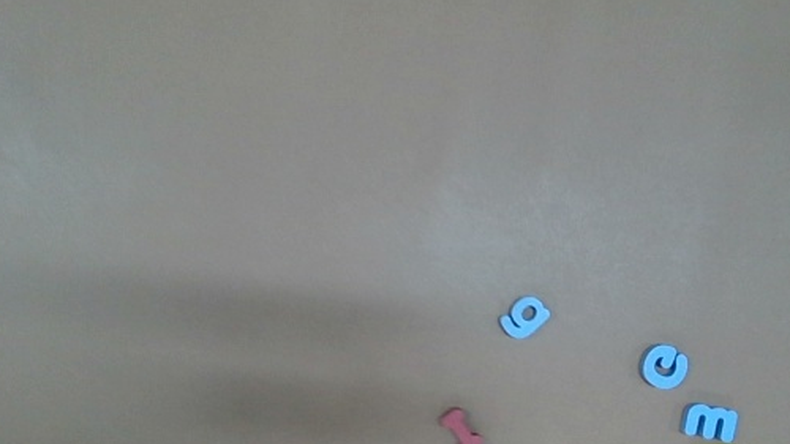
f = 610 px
To grasp the blue letter at pixel 664,367, the gripper must open about 3.4 cm.
The camera is separated from the blue letter at pixel 664,367 by 44.8 cm.
